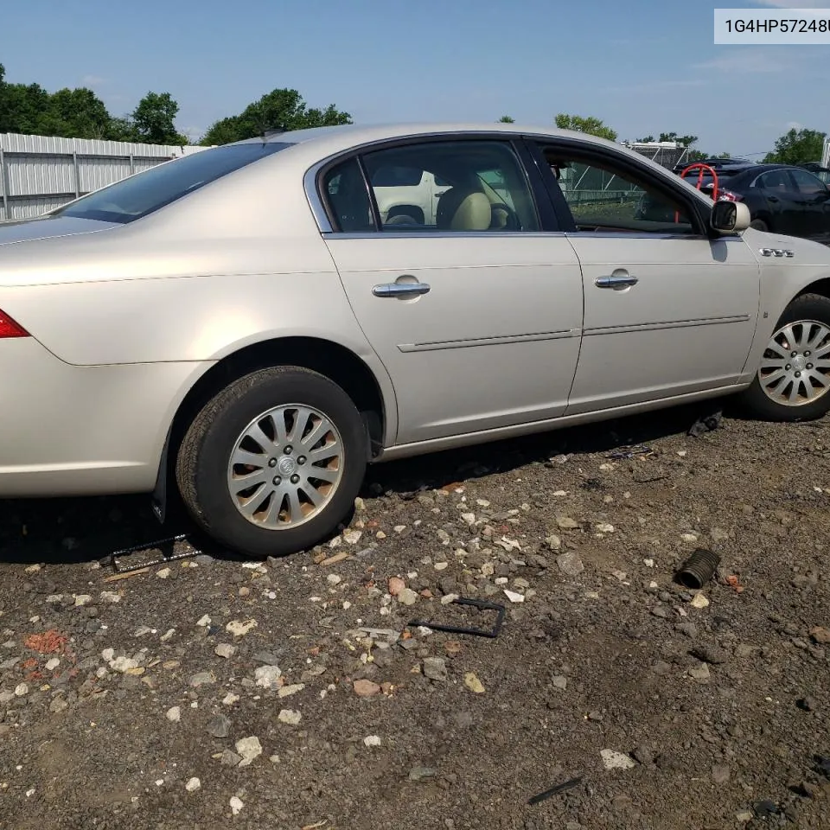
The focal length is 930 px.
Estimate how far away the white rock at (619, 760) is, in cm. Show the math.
Opposite edges: (601, 759), (634, 760)
Actual size ≈ 8.9 cm
Size in pixels = √((634 - 601)² + (760 - 759)²) = 33 px
Distance from the camera = focal length · actual size / size in pixels = 930 · 8.9 / 33 = 250.8 cm
